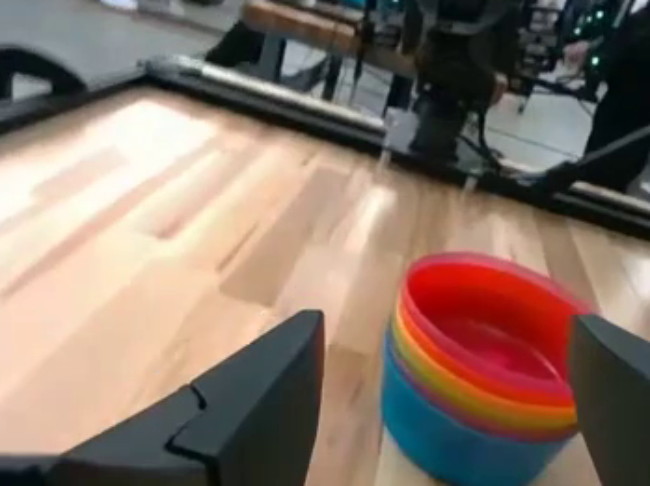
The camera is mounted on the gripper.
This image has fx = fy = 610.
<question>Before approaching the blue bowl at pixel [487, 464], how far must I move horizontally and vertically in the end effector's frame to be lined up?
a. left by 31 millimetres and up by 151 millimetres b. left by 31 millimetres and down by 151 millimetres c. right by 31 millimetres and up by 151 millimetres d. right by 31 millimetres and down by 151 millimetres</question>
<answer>d. right by 31 millimetres and down by 151 millimetres</answer>
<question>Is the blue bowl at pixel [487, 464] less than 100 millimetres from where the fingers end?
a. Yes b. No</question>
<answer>b. No</answer>
